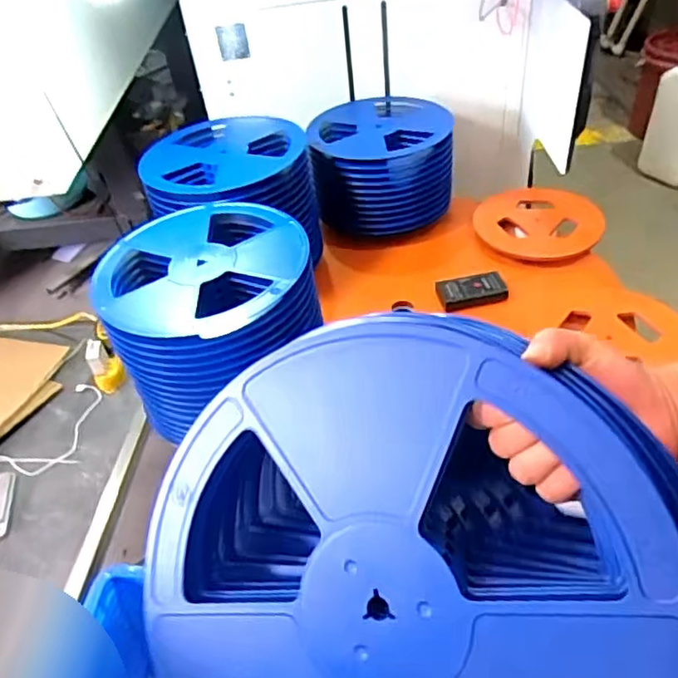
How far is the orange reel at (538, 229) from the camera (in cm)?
134.1
